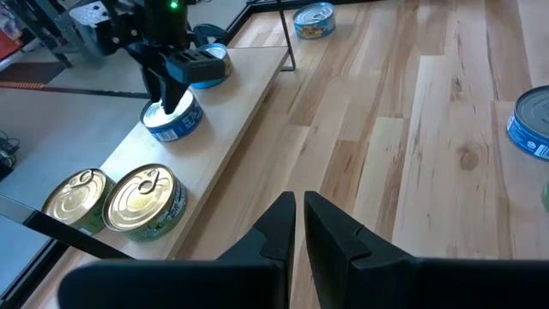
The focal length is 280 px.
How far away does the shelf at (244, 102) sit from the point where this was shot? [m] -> 0.415
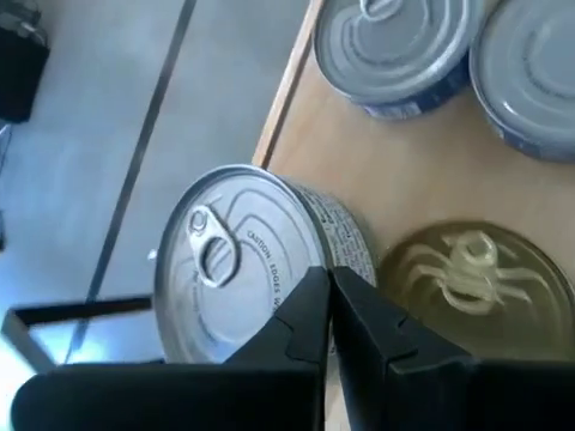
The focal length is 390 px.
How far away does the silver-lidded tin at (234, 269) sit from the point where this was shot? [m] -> 0.143
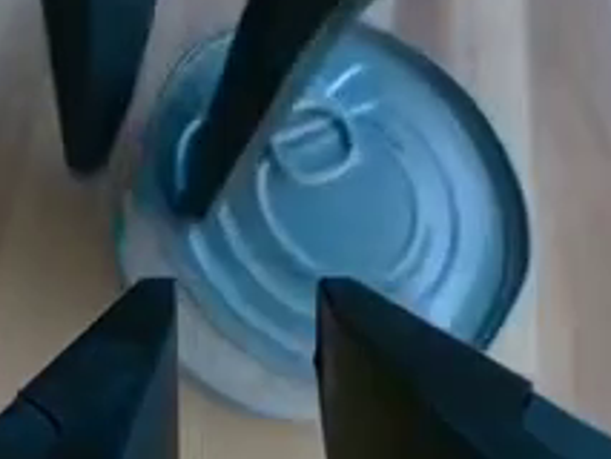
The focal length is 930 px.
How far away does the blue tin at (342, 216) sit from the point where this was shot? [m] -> 0.202
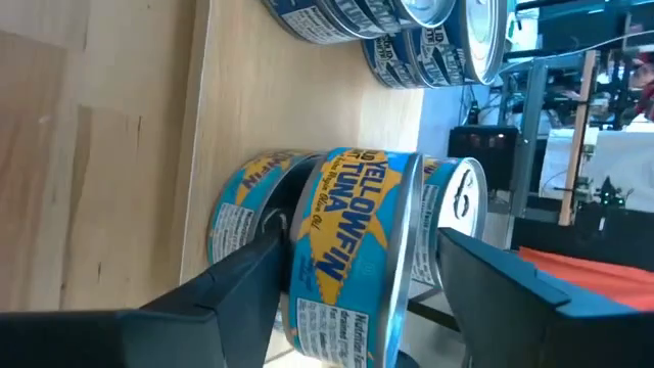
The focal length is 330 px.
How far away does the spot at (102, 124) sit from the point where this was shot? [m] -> 0.148
